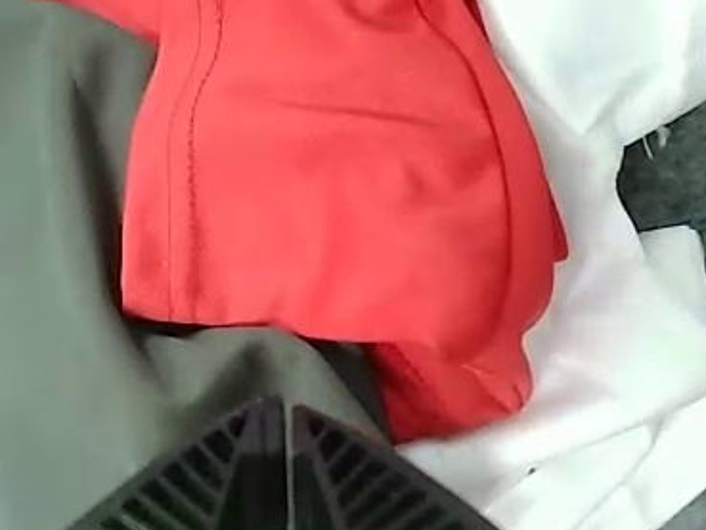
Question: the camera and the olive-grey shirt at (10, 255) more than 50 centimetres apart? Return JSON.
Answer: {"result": false}

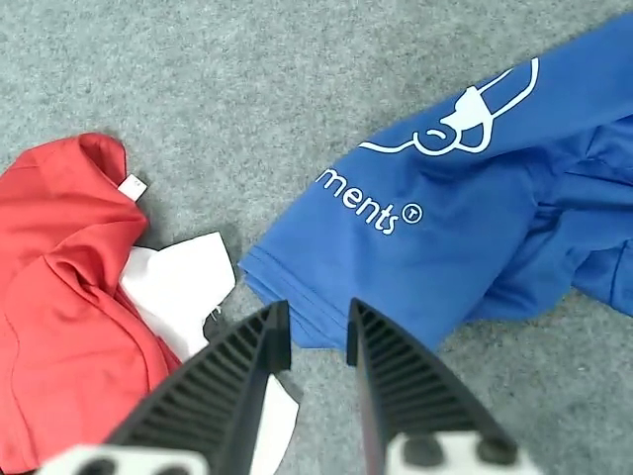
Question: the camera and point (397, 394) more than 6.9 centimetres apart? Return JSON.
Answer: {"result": true}

